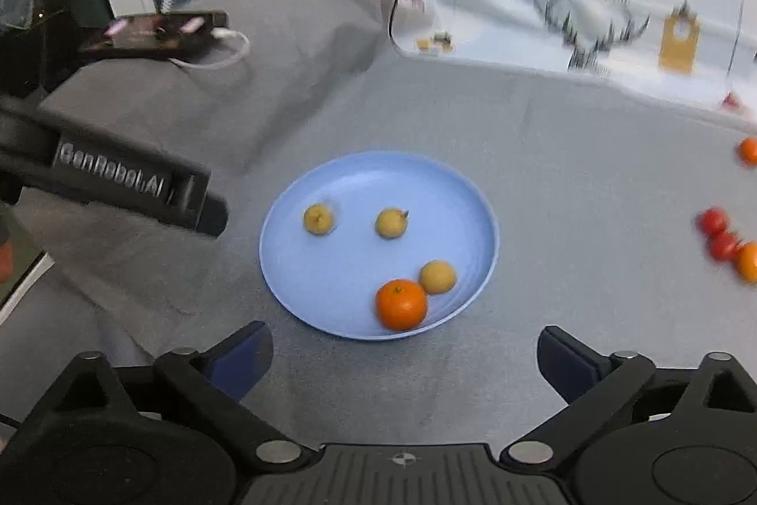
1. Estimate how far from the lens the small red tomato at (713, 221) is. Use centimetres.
35.8
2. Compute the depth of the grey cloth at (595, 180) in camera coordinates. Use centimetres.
42.6
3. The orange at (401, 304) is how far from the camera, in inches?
11.9
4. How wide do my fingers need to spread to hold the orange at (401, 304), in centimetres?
3.7
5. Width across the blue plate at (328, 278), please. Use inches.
7.8
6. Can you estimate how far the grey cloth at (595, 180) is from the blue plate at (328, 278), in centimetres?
29.3
